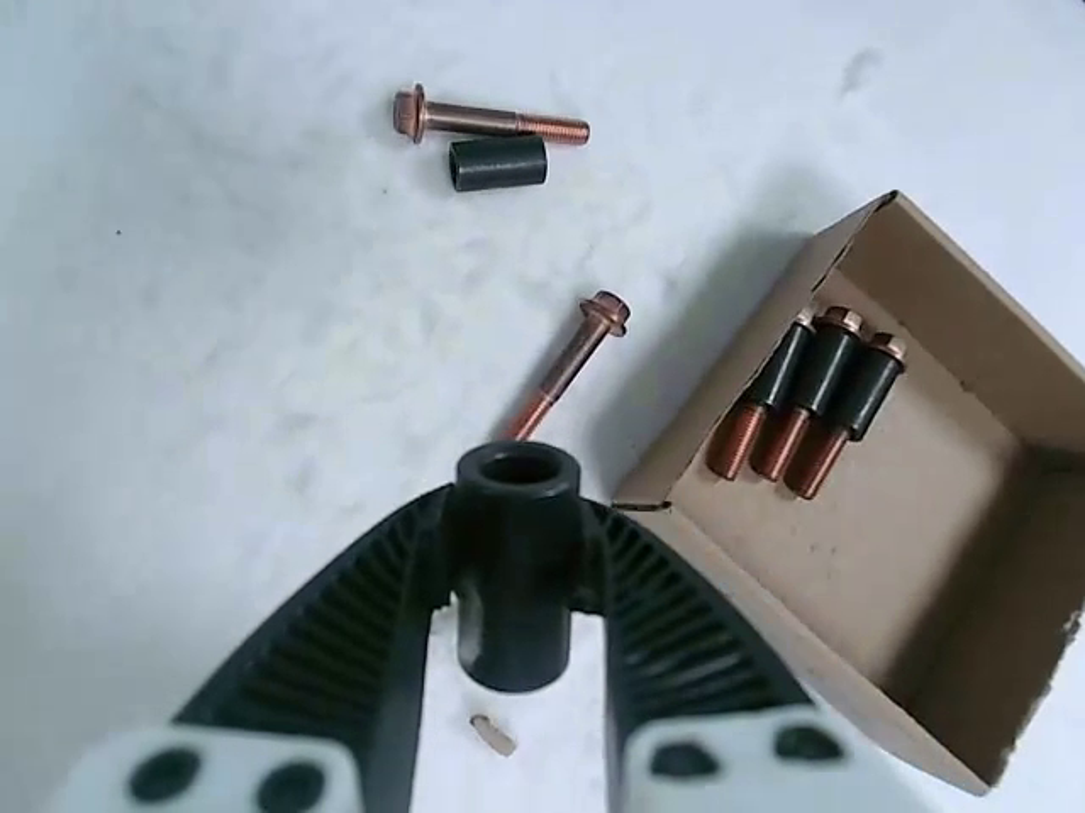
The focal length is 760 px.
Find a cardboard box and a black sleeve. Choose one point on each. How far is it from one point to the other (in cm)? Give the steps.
Cardboard box: at (924, 507), depth ≈ 31.2 cm
Black sleeve: at (514, 583), depth ≈ 11.7 cm
Offset in the image plane ≈ 15.5 cm
Depth offset = 31.2 - 11.7 = 19.5 cm
Straight-line distance = sqrt(offset in the image plane^2 + depth offset^2) = sqrt(15.5^2 + 19.5^2) = 24.9 cm
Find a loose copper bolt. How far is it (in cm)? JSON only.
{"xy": [568, 366], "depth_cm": 27.6}
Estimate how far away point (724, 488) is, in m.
0.291
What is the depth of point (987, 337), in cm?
29.5
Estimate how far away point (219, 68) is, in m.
0.269
